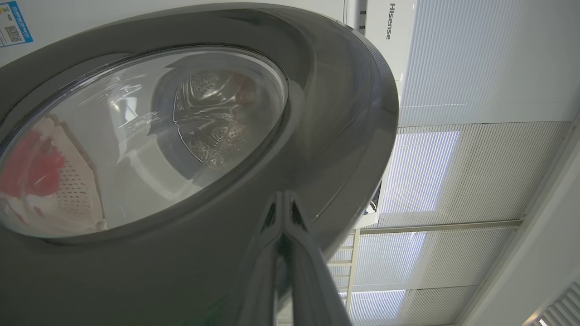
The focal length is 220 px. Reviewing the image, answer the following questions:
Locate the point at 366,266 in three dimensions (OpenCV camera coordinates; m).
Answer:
(0.644, 0.912, 1.846)

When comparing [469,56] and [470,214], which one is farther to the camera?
[470,214]

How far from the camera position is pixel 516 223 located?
4.839 ft

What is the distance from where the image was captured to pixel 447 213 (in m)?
1.447

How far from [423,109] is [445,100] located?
0.347 feet

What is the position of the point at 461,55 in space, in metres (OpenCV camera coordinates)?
(0.765, -0.457, 0.952)

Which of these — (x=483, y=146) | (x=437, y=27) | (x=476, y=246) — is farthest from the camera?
(x=476, y=246)

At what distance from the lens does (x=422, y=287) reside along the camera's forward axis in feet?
6.349

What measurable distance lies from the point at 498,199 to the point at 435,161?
0.583 metres

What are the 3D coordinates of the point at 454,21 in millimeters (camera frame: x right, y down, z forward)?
(687, -575, 885)

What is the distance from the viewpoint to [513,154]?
1.210 meters

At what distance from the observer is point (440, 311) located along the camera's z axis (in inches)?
82.57

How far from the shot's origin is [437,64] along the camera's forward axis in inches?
38.22

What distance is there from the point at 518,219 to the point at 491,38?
51.27 inches

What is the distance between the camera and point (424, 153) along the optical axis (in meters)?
1.223

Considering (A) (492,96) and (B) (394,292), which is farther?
(B) (394,292)

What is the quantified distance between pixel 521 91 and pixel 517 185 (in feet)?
2.168

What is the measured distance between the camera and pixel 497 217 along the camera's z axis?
145.2cm

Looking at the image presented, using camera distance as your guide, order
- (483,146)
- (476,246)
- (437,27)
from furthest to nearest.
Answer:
(476,246), (483,146), (437,27)

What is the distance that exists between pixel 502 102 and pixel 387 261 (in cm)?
140.3

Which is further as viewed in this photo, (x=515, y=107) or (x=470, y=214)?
(x=470, y=214)

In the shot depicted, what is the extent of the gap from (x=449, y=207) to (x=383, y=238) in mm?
526

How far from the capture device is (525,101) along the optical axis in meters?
1.025
